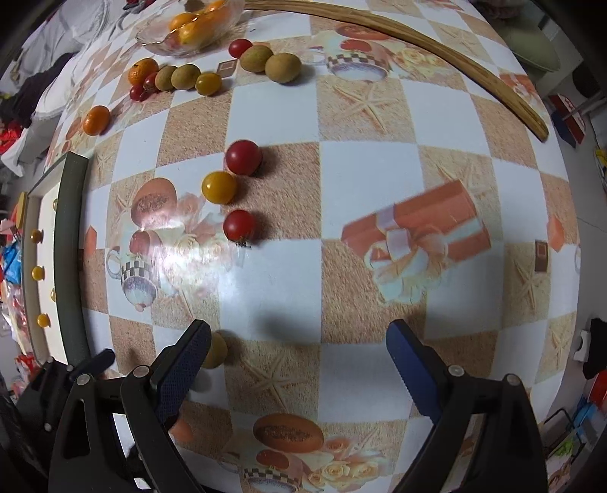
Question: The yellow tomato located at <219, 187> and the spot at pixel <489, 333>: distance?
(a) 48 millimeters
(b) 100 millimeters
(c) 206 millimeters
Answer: c

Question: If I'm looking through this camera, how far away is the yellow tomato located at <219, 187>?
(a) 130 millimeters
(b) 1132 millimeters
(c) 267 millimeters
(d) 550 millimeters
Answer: a

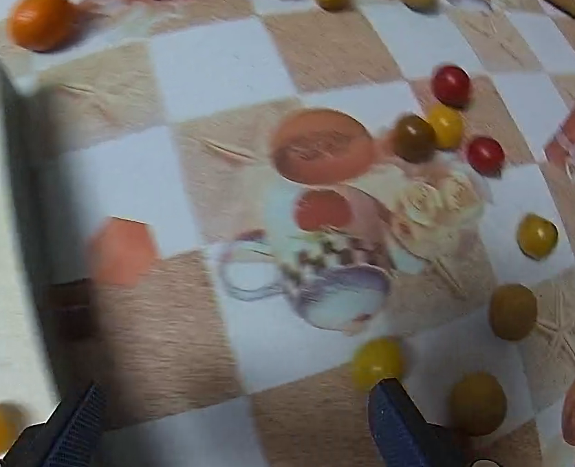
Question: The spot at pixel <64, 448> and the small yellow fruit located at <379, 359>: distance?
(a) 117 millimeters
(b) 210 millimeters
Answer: a

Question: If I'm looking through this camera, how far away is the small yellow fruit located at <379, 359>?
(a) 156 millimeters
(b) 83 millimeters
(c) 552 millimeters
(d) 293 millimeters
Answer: a

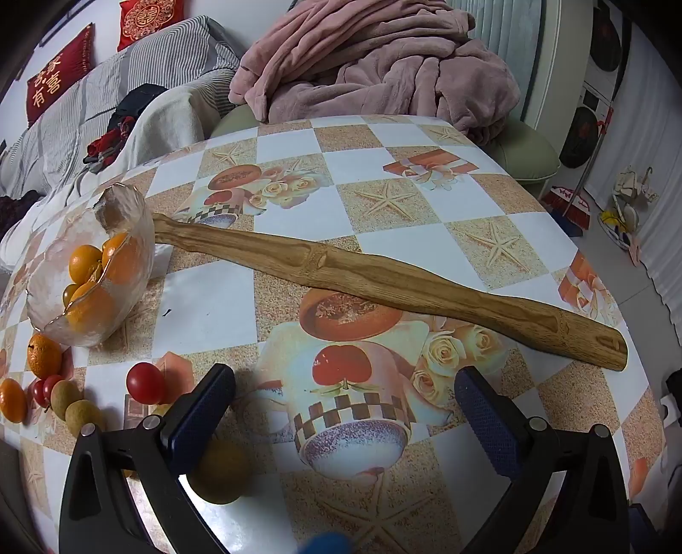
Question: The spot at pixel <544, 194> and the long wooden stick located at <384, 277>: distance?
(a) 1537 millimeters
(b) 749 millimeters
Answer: a

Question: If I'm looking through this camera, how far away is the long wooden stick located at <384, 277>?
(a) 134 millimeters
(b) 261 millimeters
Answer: a

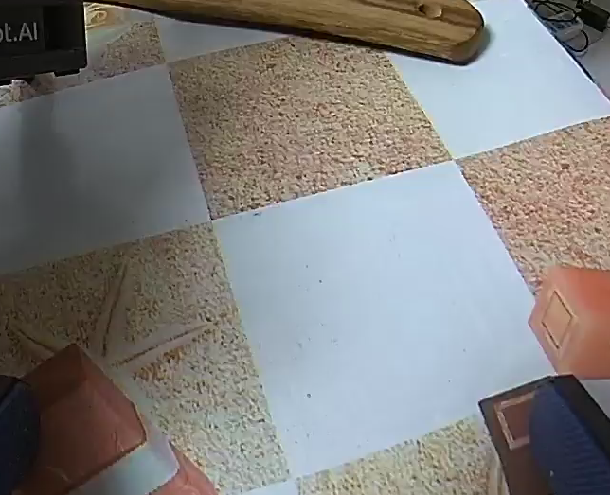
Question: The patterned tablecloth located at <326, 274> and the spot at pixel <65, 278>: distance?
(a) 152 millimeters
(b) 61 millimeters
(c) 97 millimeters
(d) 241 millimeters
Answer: b

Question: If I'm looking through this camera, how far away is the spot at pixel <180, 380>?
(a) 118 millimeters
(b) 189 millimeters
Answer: a

